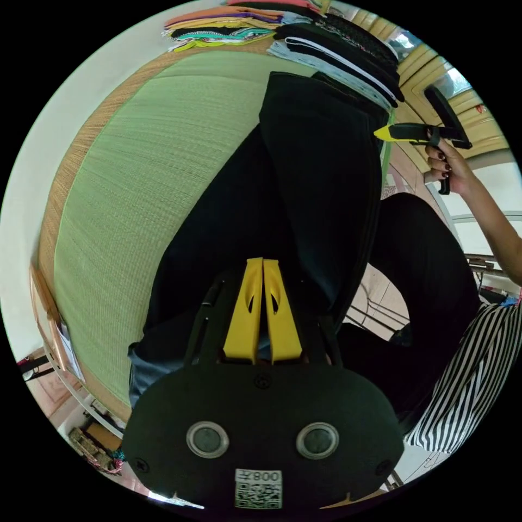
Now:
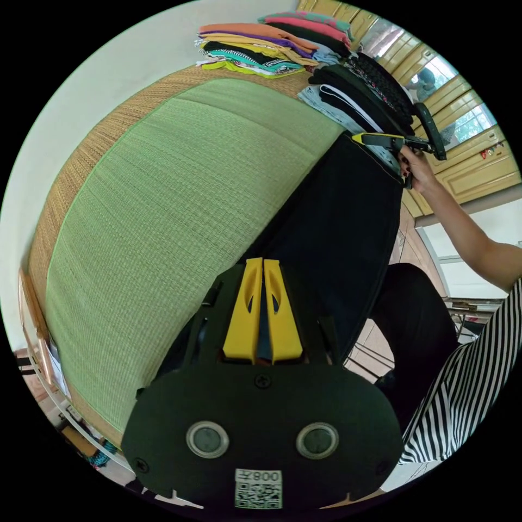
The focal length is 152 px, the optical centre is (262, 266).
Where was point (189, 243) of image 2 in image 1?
[173, 179]
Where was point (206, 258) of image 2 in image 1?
[188, 187]
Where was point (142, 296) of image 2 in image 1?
[134, 238]
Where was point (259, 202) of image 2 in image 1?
[236, 133]
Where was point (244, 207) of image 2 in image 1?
[222, 139]
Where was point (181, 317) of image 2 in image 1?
[168, 249]
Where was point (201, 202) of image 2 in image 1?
[182, 144]
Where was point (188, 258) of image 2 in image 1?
[172, 191]
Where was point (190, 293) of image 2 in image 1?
[175, 223]
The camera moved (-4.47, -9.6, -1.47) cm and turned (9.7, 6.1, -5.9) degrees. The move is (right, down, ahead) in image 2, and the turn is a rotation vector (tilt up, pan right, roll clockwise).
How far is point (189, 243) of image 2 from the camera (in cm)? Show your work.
Same point in image 1: (173, 179)
Lens distortion: too large to triangulate
Depth ~ 24.2 cm
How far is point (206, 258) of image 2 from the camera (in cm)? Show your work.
Same point in image 1: (188, 187)
Lens distortion: too large to triangulate
Depth ~ 24.6 cm
